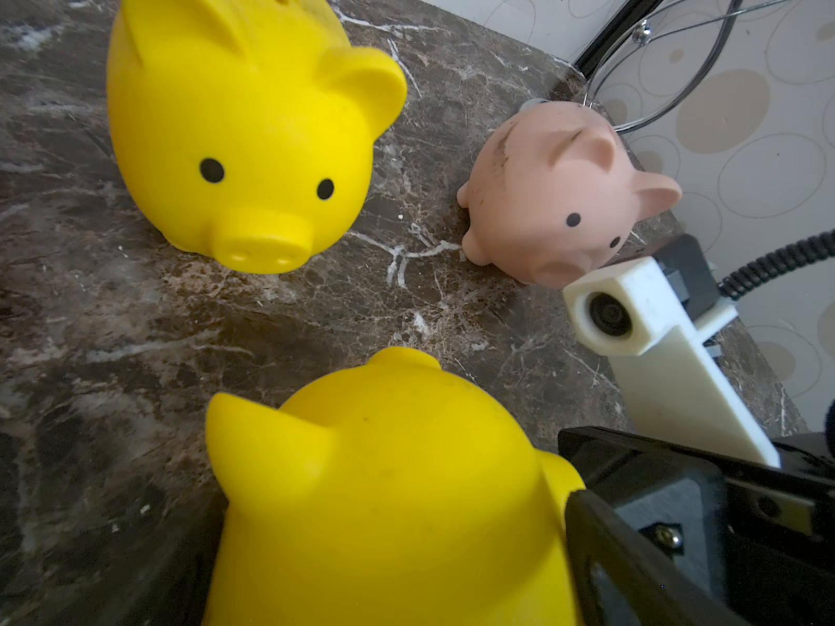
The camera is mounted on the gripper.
Figure out the distance from the fingertips to the pig near (250, 107). -> 11.7 centimetres.
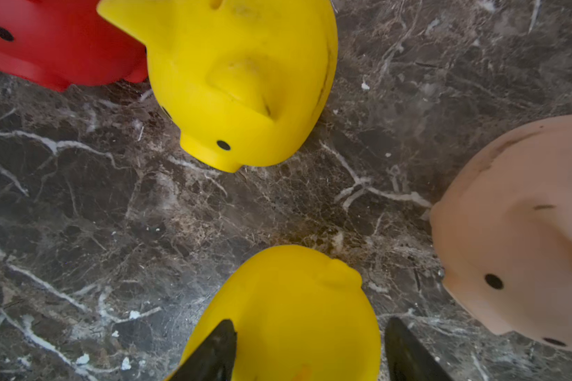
Figure out the distance from the fingertips to the red piggy bank near (46, 37). -> 21.0 centimetres.
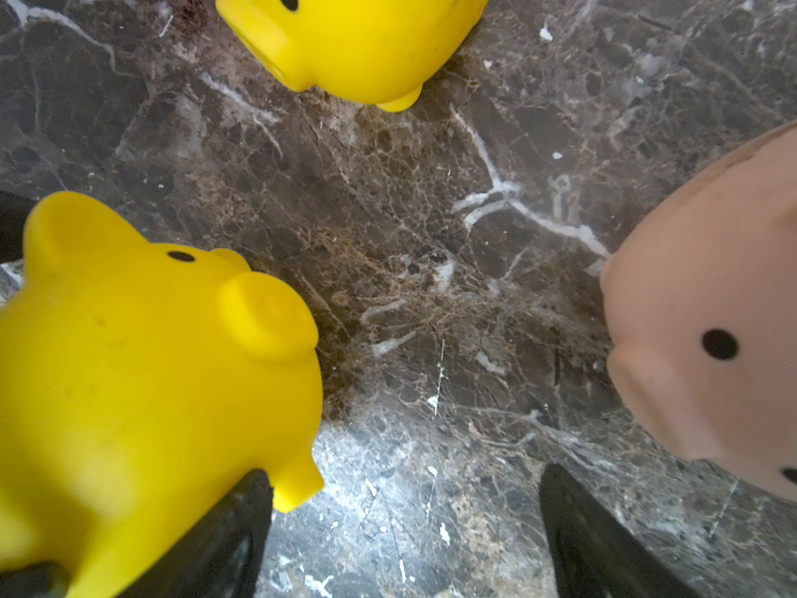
Figure out the distance from the fingertips to the pale pink piggy bank near (742, 281). -> 10.0 centimetres.
